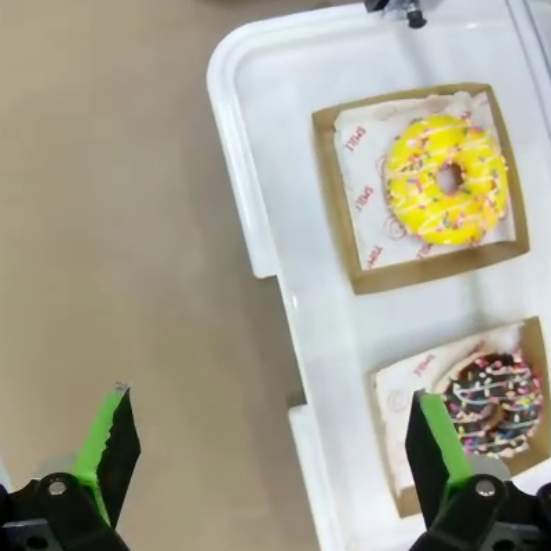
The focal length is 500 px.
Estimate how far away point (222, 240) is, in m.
0.368
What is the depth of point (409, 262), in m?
0.360
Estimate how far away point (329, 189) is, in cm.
35.7
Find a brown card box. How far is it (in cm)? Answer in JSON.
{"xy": [539, 449], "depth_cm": 34.8}
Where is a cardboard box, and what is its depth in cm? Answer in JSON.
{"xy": [456, 259], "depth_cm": 35.0}
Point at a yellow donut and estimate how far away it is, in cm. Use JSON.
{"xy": [441, 215], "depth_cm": 32.9}
